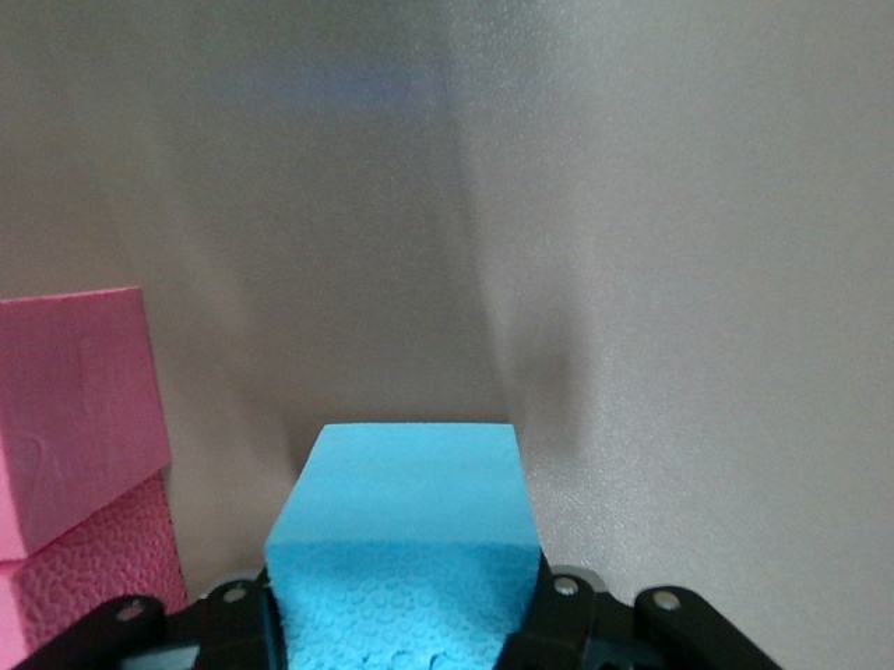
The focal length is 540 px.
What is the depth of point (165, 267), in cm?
17.1
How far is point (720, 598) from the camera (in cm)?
17.9
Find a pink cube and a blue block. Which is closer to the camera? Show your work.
Pink cube: pixel (81, 422), depth ~ 14.2 cm
Blue block: pixel (405, 545), depth ~ 11.1 cm
Compare the depths: 11.1 < 14.2
Closer to the camera: blue block
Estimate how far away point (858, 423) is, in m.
0.167
